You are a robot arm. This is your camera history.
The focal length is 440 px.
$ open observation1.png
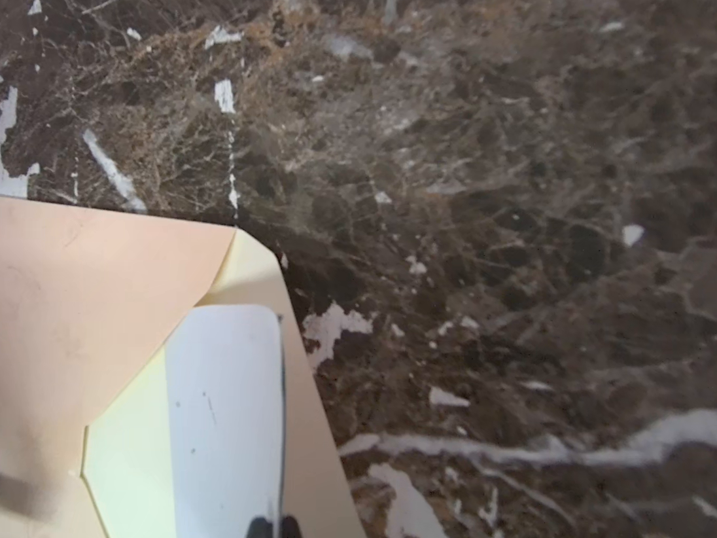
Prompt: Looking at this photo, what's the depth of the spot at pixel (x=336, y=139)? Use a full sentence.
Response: The range from the camera to the spot at pixel (x=336, y=139) is 5.3 inches.

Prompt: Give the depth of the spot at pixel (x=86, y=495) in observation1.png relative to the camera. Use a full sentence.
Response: Relative to the camera, the spot at pixel (x=86, y=495) in observation1.png sits at a depth of 5.6 inches.

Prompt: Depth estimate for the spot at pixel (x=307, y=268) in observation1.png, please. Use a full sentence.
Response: Seen from the camera, the spot at pixel (x=307, y=268) in observation1.png lies at a depth of 5.3 inches.

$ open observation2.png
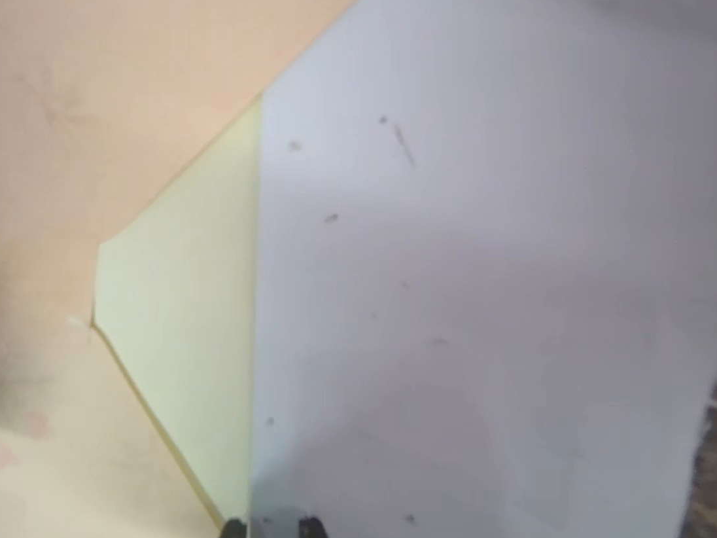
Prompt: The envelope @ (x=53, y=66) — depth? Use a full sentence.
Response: Seen from the camera, the envelope @ (x=53, y=66) lies at a depth of 2.9 inches.

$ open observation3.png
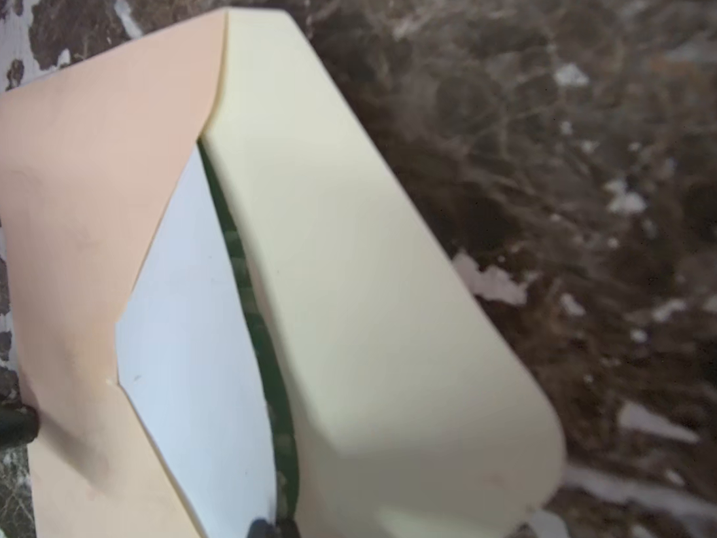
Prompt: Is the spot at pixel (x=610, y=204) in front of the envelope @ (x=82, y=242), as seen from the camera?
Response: Yes

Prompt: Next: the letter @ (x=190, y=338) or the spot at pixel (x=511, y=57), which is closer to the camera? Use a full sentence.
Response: When the letter @ (x=190, y=338) and the spot at pixel (x=511, y=57) are compared by distance to the camera, the closer is the spot at pixel (x=511, y=57).

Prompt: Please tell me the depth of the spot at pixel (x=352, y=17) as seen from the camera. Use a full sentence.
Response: As far as I can tell, the spot at pixel (x=352, y=17) is 3.6 inches from the camera.

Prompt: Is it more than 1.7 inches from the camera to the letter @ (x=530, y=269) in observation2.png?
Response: Yes

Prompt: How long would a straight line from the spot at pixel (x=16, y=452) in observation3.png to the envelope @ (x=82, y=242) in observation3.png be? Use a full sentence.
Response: The distance from the spot at pixel (x=16, y=452) in observation3.png to the envelope @ (x=82, y=242) in observation3.png is 3.8 inches.

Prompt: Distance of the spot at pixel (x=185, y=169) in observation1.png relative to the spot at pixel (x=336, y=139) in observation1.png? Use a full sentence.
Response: A string stretched from the spot at pixel (x=336, y=139) in observation1.png to the spot at pixel (x=185, y=169) in observation1.png would measure 2.1 inches.

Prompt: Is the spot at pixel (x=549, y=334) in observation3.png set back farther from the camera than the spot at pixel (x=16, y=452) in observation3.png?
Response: No

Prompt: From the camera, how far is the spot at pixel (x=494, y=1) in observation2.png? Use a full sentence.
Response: The spot at pixel (x=494, y=1) in observation2.png has a depth from the camera of 3.1 inches.

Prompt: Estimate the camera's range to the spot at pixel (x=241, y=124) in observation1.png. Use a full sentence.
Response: The spot at pixel (x=241, y=124) in observation1.png is at a depth of 5.5 inches.

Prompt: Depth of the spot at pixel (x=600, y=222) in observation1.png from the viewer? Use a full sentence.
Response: Measured from the camera, the spot at pixel (x=600, y=222) in observation1.png is 5.0 inches away.

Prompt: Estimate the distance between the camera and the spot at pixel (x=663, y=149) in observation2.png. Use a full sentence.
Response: The estimated depth of the spot at pixel (x=663, y=149) in observation2.png from the camera is 3.5 inches.

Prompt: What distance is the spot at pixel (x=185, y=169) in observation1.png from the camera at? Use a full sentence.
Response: Along the camera's viewing axis, the spot at pixel (x=185, y=169) in observation1.png is 5.6 inches out.

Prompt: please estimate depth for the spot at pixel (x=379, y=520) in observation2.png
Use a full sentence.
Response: The photo places the spot at pixel (x=379, y=520) in observation2.png at a depth of 4.1 inches.

